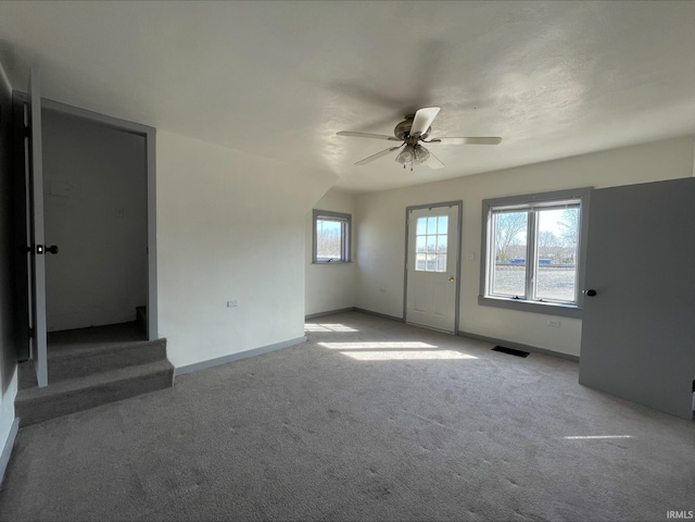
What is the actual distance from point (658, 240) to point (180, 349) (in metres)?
4.62

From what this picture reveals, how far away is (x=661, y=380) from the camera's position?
2521 mm

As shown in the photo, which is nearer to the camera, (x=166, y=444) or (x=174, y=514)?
(x=174, y=514)

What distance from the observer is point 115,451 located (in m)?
1.93

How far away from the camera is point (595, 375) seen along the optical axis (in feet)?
9.50

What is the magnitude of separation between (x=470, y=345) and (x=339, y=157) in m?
3.14

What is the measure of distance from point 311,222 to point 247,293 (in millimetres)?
2224

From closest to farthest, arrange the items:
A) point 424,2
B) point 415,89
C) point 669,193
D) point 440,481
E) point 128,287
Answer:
point 424,2 → point 440,481 → point 415,89 → point 669,193 → point 128,287

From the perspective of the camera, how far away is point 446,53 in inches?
67.8

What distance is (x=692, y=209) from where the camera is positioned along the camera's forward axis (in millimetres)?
2404

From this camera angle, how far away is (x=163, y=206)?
299 centimetres

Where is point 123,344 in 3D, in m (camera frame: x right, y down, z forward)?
(-2.14, 0.79, 2.82)

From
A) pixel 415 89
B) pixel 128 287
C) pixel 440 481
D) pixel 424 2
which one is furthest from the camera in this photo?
pixel 128 287

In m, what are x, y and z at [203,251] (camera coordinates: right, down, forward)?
(-1.59, -0.10, 3.29)

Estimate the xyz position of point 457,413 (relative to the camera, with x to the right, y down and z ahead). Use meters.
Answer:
(0.90, 1.25, 2.43)

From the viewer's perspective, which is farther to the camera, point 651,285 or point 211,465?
point 651,285

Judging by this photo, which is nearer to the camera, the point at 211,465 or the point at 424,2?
the point at 424,2

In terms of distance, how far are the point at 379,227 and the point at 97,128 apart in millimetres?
4354

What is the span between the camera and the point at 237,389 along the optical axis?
2.81 m

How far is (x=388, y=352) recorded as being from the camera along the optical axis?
3.87 metres

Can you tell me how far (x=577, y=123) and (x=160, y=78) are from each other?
11.1ft

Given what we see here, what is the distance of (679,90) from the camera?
2.09m

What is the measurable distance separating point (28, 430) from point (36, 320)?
829mm
